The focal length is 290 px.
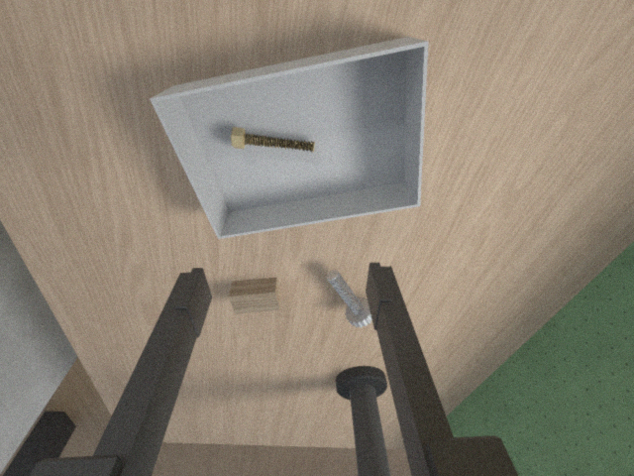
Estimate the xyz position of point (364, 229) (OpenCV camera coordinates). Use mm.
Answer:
(52, -9, 320)

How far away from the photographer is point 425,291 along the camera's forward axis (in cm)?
38.5

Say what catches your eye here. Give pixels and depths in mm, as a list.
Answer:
- tray [313,105]: 238 mm
- block [255,296]: 344 mm
- bolt [266,141]: 244 mm

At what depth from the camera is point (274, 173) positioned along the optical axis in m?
0.27

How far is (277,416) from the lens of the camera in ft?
2.01

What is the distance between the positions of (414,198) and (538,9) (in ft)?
0.51

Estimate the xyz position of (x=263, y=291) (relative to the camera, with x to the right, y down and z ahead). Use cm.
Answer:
(-6.4, 6.3, 34.5)

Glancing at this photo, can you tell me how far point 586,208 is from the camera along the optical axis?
1.026 feet

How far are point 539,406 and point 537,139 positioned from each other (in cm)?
53.6

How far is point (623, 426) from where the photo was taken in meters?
0.42

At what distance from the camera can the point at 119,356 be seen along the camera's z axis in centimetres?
45.7

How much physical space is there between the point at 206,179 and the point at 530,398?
2.285 feet

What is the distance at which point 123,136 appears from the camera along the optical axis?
251mm

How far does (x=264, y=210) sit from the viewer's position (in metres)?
0.29

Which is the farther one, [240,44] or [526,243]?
[526,243]

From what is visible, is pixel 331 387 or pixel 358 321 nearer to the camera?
pixel 358 321

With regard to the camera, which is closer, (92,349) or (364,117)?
(364,117)

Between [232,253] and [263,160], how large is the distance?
0.12 metres
